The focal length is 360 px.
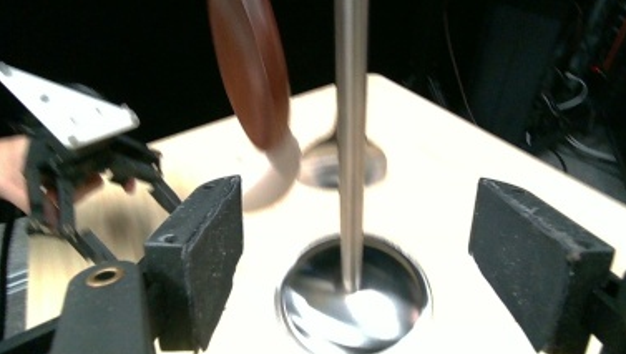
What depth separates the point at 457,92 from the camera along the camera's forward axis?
1453 mm

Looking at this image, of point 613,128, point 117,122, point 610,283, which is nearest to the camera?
point 610,283

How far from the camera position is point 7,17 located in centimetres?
82.9

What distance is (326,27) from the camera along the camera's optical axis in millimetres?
1279

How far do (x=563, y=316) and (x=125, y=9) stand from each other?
1.108 metres

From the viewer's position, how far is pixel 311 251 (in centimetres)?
37.0

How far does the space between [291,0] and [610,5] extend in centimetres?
116.0

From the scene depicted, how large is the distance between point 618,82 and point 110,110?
185.3 cm

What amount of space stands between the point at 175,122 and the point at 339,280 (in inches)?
38.41

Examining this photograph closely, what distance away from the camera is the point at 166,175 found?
494 mm

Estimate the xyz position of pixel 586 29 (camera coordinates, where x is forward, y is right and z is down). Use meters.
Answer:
(1.295, 1.015, -0.548)

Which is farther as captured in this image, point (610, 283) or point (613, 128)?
point (613, 128)

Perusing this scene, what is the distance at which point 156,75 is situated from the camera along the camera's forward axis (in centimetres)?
105.5

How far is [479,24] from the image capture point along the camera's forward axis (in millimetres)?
1257

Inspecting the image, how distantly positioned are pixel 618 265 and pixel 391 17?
48.36 inches

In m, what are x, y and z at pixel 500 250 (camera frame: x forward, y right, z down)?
(0.087, 0.046, 0.018)

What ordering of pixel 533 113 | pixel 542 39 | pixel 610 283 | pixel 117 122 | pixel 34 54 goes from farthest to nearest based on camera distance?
pixel 533 113 → pixel 542 39 → pixel 34 54 → pixel 117 122 → pixel 610 283

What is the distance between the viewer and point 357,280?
330 mm

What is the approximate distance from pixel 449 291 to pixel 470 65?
1243 mm

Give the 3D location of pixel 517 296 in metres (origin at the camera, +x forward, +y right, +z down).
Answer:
(0.081, 0.047, 0.027)

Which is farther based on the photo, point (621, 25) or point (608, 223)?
point (621, 25)

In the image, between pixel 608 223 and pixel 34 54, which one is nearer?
pixel 608 223

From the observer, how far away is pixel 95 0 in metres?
0.887
